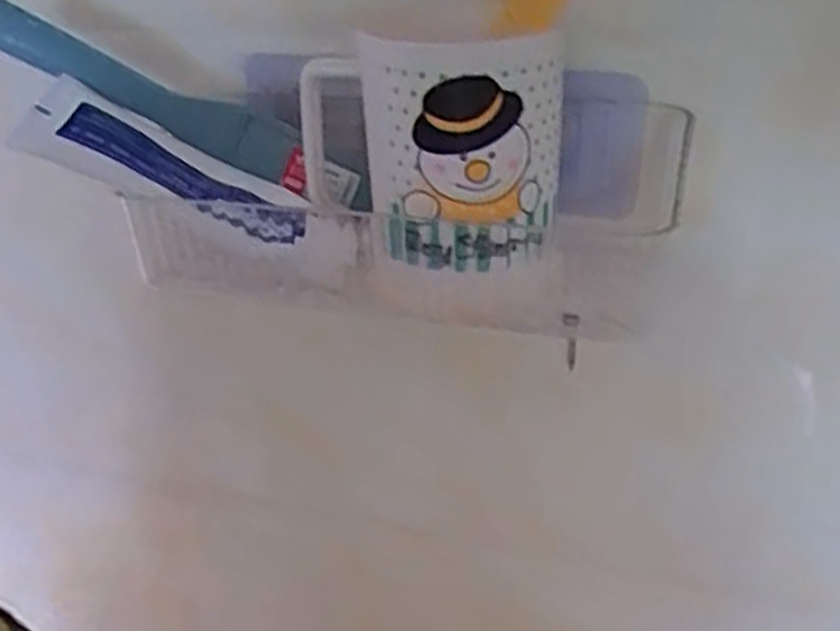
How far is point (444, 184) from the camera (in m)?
0.347
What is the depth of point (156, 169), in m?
0.387
